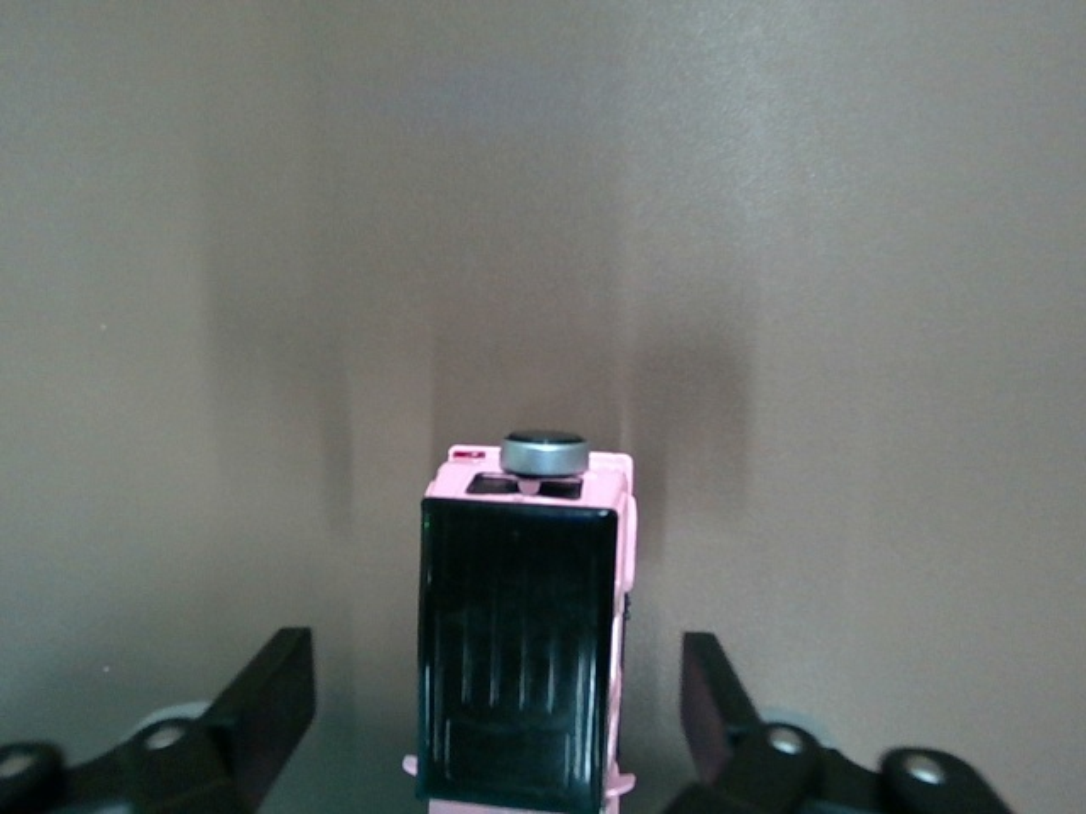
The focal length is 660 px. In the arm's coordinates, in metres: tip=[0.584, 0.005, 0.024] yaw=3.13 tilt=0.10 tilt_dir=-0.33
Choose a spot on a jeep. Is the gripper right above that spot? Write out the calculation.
Jeep: pixel (499, 679)
Where the gripper would land: (503, 648)
Gap right in the image: about 0.004 m
Gap up in the image: about 0.007 m, after correcting for the viewing angle (in raw pixels, the point is below the landing spot)
Image right, in the arm's axes = (cos(yaw), sin(yaw)) = (cos(3.13), sin(3.13)) = (-1.000, 0.012)
Image up, in the arm's axes = (-sin(yaw), cos(yaw)) = (-0.012, -1.000)
Move = gap right * image right + gap up * image up = 0.004 * (-1.000, 0.012) + 0.007 * (-0.012, -1.000) = (-0.004, -0.007) m
Target = tip + move = (0.584, 0.005) + (-0.004, -0.007) = (0.580, -0.002) m
Length of the move = sqrt((-0.004)^2 + (-0.007)^2) = 0.008 m
Lined up (within 0.02 m)? 0.008 < 0.02, so yes
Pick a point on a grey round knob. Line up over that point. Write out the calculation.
Grey round knob: pixel (545, 450)
Where the gripper would land: (503, 648)
Gap right in the image: about 0.012 m
Gap up in the image: about 0.053 m
Image right, in the arm's axes = (cos(yaw), sin(yaw)) = (cos(3.13), sin(3.13)) = (-1.000, 0.012)
Image up, in the arm's axes = (-sin(yaw), cos(yaw)) = (-0.012, -1.000)
Move = gap right * image right + gap up * image up = 0.012 * (-1.000, 0.012) + 0.053 * (-0.012, -1.000) = (-0.013, -0.053) m
Target = tip + move = (0.584, 0.005) + (-0.013, -0.053) = (0.571, -0.048) m
Length of the move = sqrt((-0.013)^2 + (-0.053)^2) = 0.055 m
Lined up before moving (within 0.02 m)? 0.055 >= 0.02, so no
